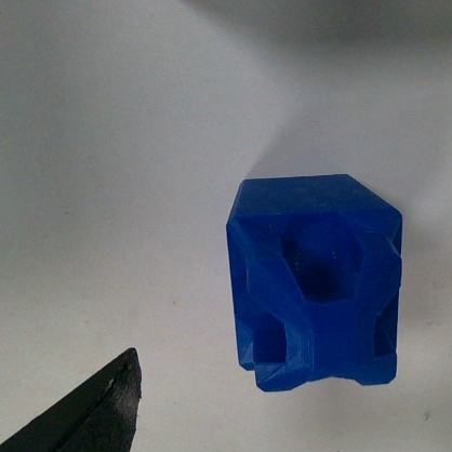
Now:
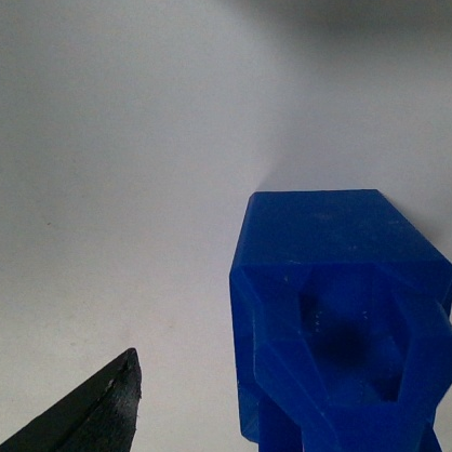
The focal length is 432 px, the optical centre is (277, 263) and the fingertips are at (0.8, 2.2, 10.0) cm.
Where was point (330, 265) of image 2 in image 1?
[304, 217]
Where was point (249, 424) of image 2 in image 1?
[246, 353]
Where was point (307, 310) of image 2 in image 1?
[288, 251]
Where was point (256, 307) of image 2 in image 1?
[248, 245]
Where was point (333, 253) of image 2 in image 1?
[307, 208]
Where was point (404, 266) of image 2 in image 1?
[362, 213]
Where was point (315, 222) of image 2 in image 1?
[293, 192]
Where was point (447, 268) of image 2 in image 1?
[394, 214]
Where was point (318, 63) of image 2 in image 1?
[294, 69]
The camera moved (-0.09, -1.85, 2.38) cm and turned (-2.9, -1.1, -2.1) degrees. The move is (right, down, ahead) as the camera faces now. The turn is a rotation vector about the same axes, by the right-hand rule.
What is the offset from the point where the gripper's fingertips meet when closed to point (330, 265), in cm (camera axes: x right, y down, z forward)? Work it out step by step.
In image 1: (304, 217)
Lens distortion: small
Without the rotation = (304, 217) rotated by (2.9, 1.1, 2.1) degrees = (315, 196)
Shift in y = 196 - 265 = -69 px
Pixels from centre = 196 - 263 = -67 px
Depth = (focal length * move down - pixels from centre * move ahead) / shift = (432 * (-1.85) - (-67) * 2.38) / (-69) = (-799.2 - (-159.46)) / (-69) = -639.74 / (-69) = 9.3 cm
Right of the camera = (x - centre x) * depth / focal length = (330 - 277) * 9.3 / 432 = 1.1 cm
Down from the camera = (y - centre y) * depth / focal length = (265 - 263) * 9.3 / 432 = 0.0 cm
Offset = (right, down, depth) - fingertips = (1.1, 0.0, 9.3) - (0.8, 2.2, 10.0) = (0.3, -2.2, -0.7) cm
Between the fingers? no
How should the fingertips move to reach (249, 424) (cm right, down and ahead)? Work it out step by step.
In image 1: (246, 353)
Lens distortion: small
Without the rotation = (246, 353) rotated by (2.9, 1.1, 2.1) degrees = (252, 329)
Shift in y = 329 - 424 = -95 px
Pixels from centre = 329 - 263 = 66 px
Depth = (focal length * move down - pixels from centre * move ahead) / shift = (432 * (-1.85) - 66 * 2.38) / (-95) = (-799.2 - 157.08) / (-95) = -956.28 / (-95) = 10.1 cm
Right of the camera = (x - centre x) * depth / focal length = (249 - 277) * 10.1 / 432 = -0.7 cm
Down from the camera = (y - centre y) * depth / focal length = (424 - 263) * 10.1 / 432 = 3.8 cm
Offset = (right, down, depth) - fingertips = (-0.7, 3.8, 10.1) - (0.8, 2.2, 10.0) = (-1.5, 1.6, 0.1) cm
Between the fingers? maybe
